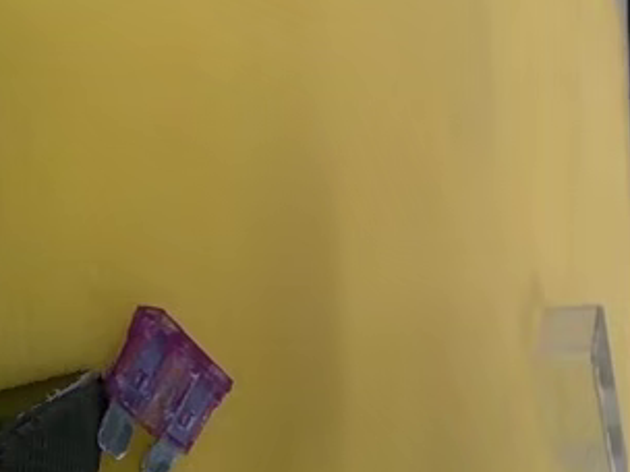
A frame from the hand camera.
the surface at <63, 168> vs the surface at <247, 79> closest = The surface at <63, 168>.
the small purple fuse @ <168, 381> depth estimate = 106 mm.
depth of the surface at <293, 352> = 141 mm.
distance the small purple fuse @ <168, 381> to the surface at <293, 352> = 39 mm.
